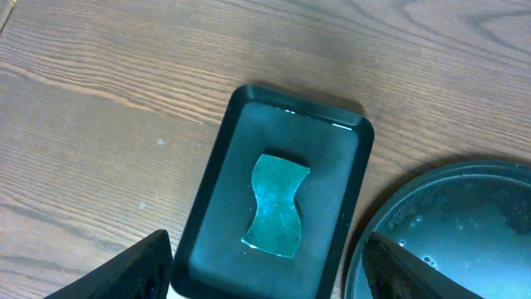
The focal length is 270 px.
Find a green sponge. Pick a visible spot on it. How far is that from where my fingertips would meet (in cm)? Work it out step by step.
Where the fingertips would meet: pixel (264, 245), depth ≈ 9.5 cm
Green sponge: pixel (275, 203), depth ≈ 33.0 cm
Forward = object depth − fingertip depth = 33.0 − 9.5 = 23.5 cm
Right of the fingertips ≈ 1.1 cm
Down from the fingertips ≈ 3.2 cm
Distance = √(forward² + right² + down²) = √(23.5² + 1.1² + 3.2²) = 23.7 cm
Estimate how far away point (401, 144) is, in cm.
36.5
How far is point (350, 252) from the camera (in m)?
0.342
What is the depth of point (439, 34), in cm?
38.7
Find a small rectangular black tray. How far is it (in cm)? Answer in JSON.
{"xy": [348, 134], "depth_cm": 37.0}
